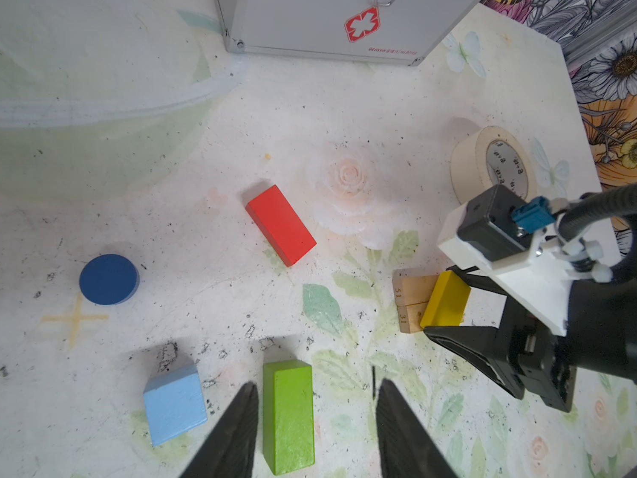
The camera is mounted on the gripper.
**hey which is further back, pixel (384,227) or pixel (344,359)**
Pixel (384,227).

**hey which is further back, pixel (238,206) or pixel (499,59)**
Pixel (499,59).

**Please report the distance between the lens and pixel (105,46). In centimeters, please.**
22.3 cm.

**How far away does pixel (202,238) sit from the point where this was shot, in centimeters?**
22.5 cm.

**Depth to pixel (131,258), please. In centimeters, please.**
20.3 cm.

